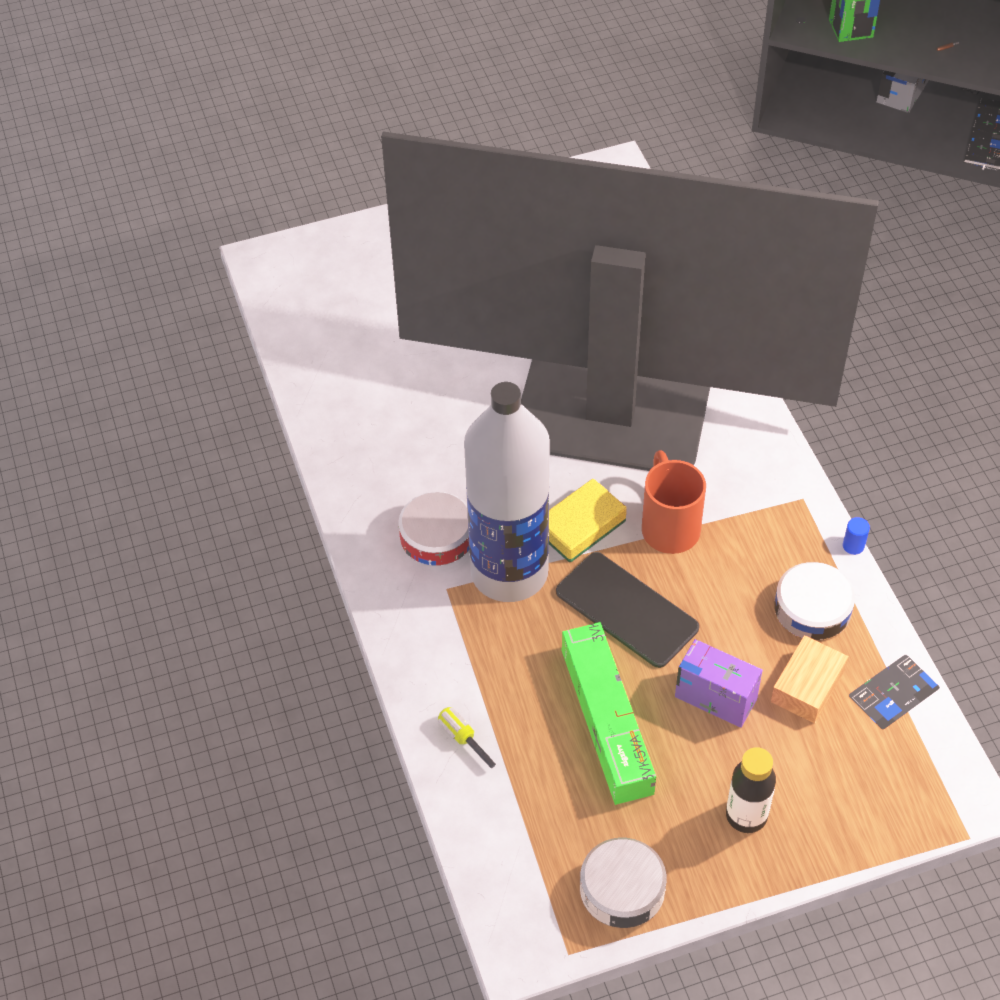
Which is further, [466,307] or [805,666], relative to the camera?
[466,307]

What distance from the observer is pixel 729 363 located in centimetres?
209.2

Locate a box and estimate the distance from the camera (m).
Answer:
(608, 714), 1.913 m

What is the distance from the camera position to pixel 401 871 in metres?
2.773

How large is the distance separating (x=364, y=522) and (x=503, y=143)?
69.91 inches

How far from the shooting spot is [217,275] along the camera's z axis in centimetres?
351.3

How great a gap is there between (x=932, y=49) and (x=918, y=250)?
384 millimetres

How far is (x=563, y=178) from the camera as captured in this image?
1.919 metres

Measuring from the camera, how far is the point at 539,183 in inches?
76.06

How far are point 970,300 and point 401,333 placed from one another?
5.328 ft

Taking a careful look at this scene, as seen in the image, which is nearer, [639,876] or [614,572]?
[639,876]

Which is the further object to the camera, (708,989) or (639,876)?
(708,989)

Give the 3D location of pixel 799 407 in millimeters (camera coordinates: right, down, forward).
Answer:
(538, -166, 3297)

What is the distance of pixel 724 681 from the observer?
1.909 meters

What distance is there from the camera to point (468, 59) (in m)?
3.872

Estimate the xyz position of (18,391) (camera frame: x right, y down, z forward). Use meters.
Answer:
(-0.878, -0.198, 3.348)

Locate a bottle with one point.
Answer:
[507, 498]

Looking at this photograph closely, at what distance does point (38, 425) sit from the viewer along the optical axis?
330.0 cm

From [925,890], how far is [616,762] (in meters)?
1.053
